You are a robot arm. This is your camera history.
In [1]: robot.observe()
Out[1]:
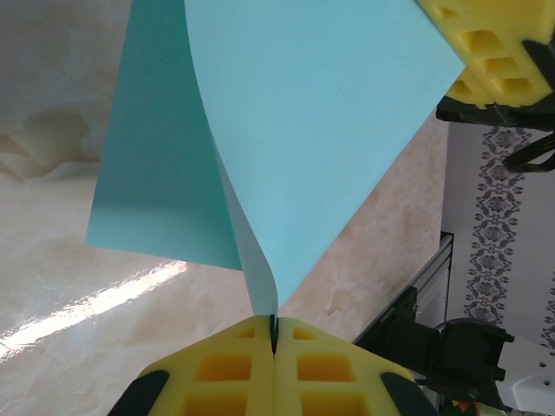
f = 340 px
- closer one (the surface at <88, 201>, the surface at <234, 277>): The surface at <88, 201>
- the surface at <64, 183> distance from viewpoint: 157 mm
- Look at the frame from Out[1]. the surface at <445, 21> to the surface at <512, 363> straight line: 407 mm
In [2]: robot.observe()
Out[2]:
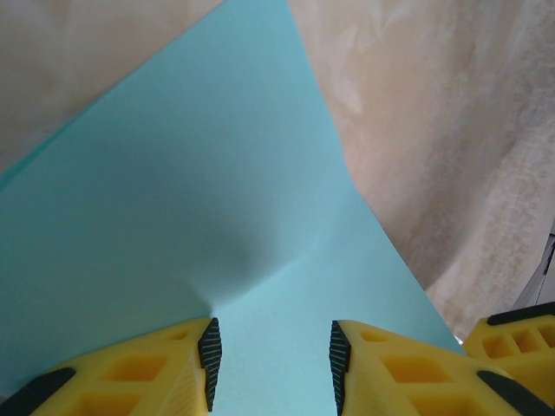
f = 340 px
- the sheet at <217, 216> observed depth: 87 mm
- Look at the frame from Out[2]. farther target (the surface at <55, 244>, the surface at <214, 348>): The surface at <214, 348>
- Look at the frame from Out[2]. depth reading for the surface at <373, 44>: 105 mm
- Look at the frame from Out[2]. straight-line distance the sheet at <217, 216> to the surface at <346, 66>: 58 mm
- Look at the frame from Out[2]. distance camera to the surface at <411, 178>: 148 mm
